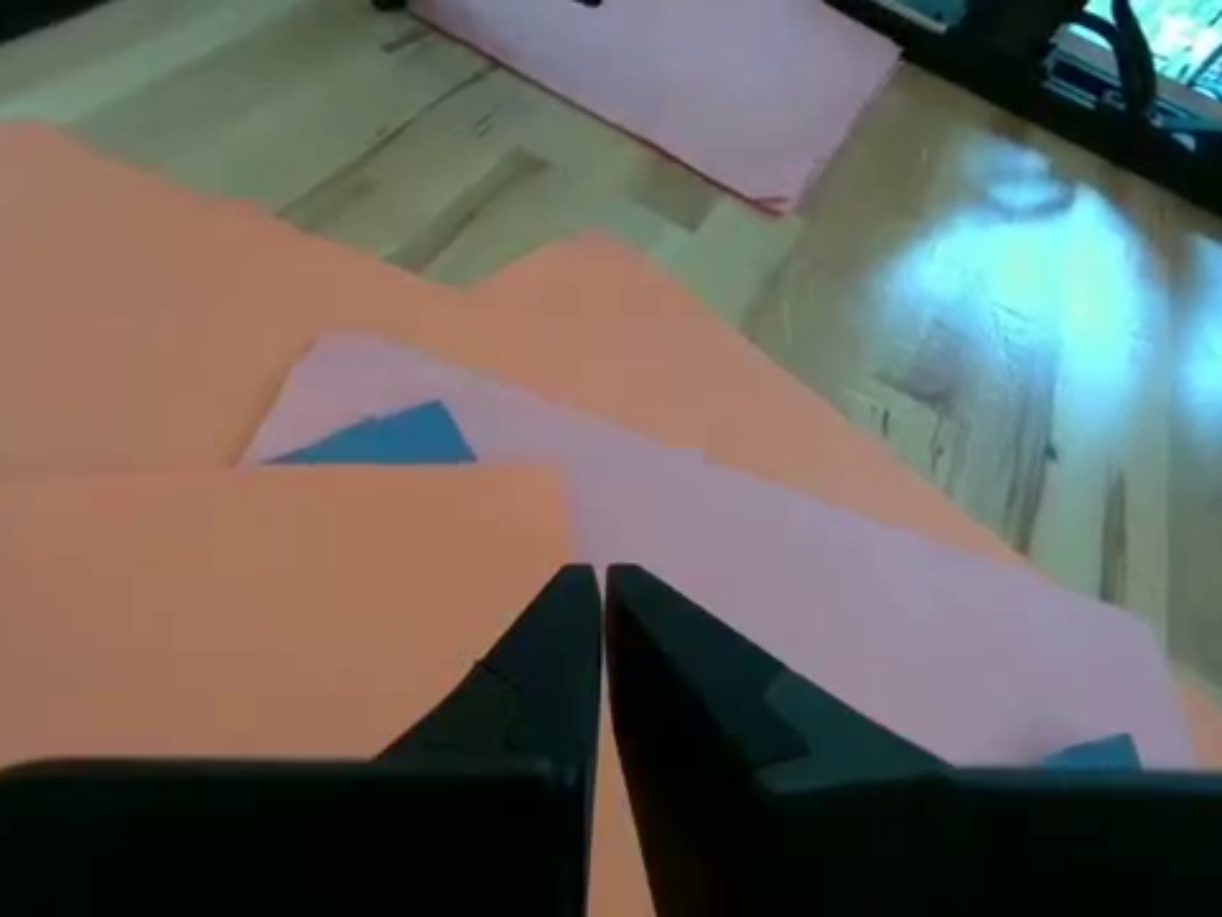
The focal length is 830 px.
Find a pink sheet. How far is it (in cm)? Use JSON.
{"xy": [882, 599], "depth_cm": 26.5}
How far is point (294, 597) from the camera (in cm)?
21.9
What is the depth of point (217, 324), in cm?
27.0
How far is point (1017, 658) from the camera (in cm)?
26.4
